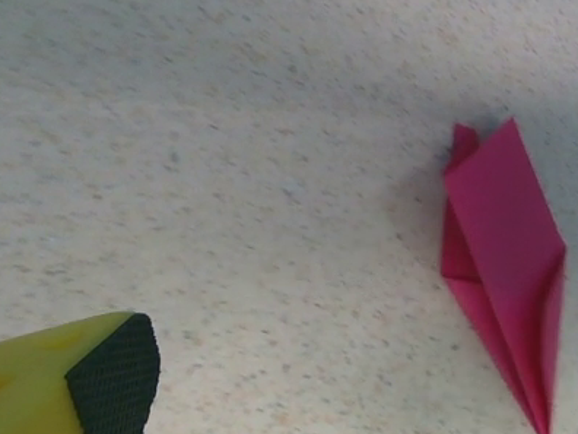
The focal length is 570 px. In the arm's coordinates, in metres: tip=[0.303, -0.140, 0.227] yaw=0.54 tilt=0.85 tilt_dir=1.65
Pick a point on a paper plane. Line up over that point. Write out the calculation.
Paper plane: at (504, 252)
Going straight down, the gripper lands at: (185, 304)
Gap right in the picture ≈ 0.192 m
Gap up in the picture ≈ 0.031 m
Picture right, in the arm's axes = (cos(yaw), sin(yaw)) = (cos(0.54), sin(0.54)) = (0.858, 0.514)
Picture up, in the arm's axes = (-sin(yaw), cos(yaw)) = (-0.514, 0.858)
Move = gap right × picture right + gap up × picture up = 0.192 × (0.858, 0.514) + 0.031 × (-0.514, 0.858) = (0.149, 0.125) m
Target = tip + move = (0.303, -0.140) + (0.149, 0.125) = (0.452, -0.015) m
Length of the move = √(0.149² + 0.125²) = 0.194 m
Lined up before moving (within 0.02 m)? 0.194 ≥ 0.02, so no
